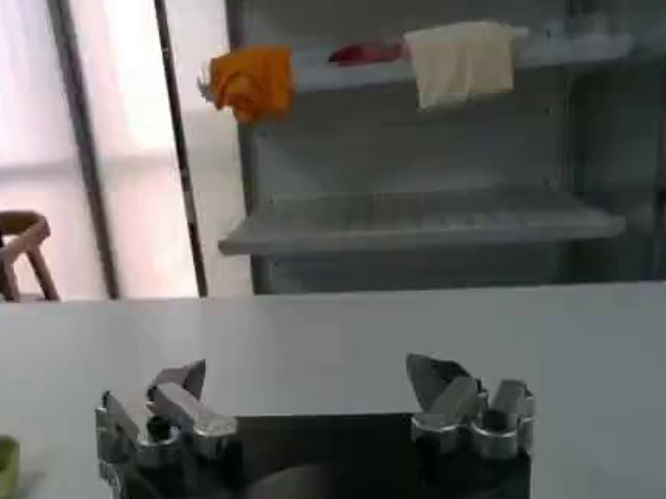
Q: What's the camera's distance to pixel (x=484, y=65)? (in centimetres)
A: About 106.7 cm
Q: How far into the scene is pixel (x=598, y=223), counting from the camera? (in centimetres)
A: About 113.2 cm
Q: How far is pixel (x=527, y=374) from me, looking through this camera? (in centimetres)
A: About 43.9 cm
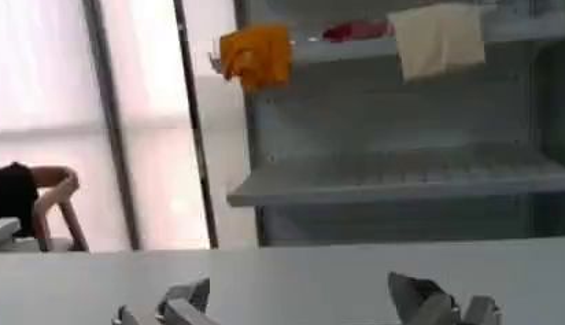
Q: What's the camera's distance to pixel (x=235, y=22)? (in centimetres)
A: About 156.1 cm
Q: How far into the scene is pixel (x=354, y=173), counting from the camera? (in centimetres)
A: About 130.4 cm
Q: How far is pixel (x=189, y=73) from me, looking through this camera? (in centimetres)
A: About 111.1 cm
